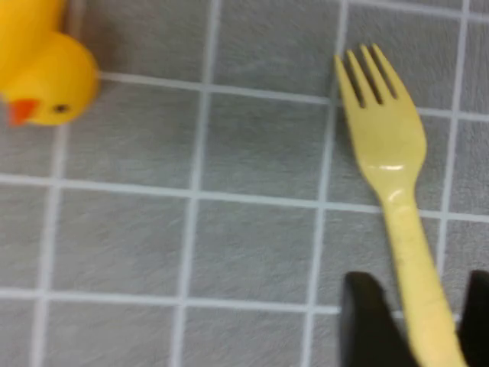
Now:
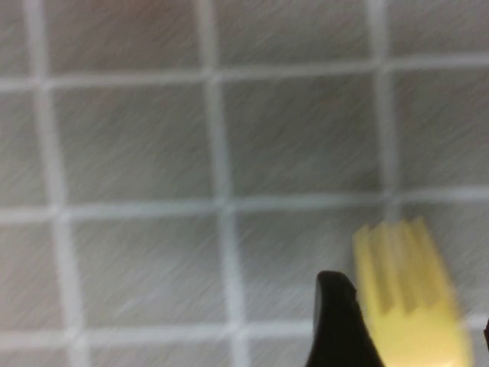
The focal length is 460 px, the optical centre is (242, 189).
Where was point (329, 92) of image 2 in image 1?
out of view
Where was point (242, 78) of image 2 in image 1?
out of view
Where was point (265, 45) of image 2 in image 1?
out of view
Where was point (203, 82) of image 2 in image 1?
out of view
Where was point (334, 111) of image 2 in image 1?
out of view
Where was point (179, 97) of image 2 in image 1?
out of view
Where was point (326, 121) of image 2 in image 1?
out of view
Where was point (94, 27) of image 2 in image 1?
out of view
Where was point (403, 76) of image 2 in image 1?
out of view
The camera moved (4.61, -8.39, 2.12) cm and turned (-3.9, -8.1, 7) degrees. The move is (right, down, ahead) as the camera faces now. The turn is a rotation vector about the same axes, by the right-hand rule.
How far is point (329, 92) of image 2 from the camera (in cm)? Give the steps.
Same point in image 1: out of view, so can't triangulate
Estimated depth ~ 15.4 cm
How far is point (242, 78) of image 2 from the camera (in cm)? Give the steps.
Same point in image 1: out of view, so can't triangulate
Estimated depth ~ 15.4 cm
